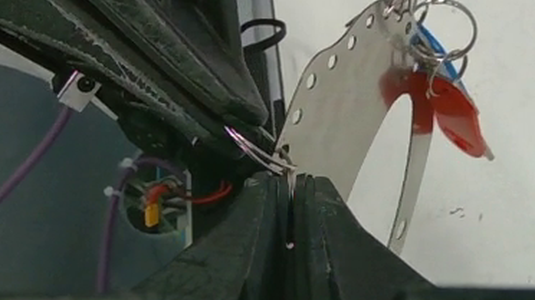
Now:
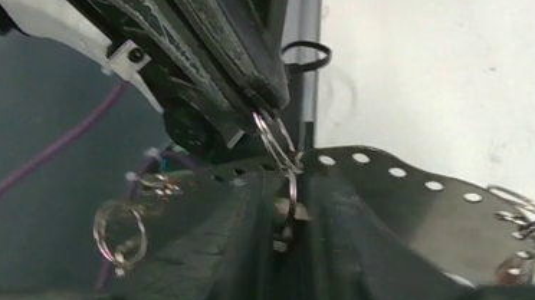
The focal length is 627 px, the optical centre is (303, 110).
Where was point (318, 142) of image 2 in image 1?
[288, 118]
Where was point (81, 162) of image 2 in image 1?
[58, 187]
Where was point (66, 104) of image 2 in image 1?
[34, 130]
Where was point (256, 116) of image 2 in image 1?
moved
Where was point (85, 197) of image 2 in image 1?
[68, 221]
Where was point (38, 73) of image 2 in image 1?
[1, 105]
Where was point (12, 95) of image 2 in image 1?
out of view
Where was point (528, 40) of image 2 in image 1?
out of view
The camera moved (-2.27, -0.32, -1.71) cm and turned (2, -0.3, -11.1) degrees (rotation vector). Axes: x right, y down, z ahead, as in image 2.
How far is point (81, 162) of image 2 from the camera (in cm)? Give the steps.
Match in image 1: (58, 187)
Lens distortion: small
Corrected for the turn = (58, 187) rotated by (-2, 0.3, 11.1) degrees = (49, 161)
Shift in x = 49 - 81 = -32 px
Pixels from centre = 49 - 303 = -254 px
Depth = (focal length · move right - pixels from centre · move ahead) / shift = (627 · (-2.27) - (-254) · (-1.71)) / (-32) = (-1423.29 - 434.34) / (-32) = -1857.63 / (-32) = 58.1 cm
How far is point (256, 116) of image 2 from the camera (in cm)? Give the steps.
Match in image 1: it moved, so can't triangulate
Depth ≈ 15.1 cm
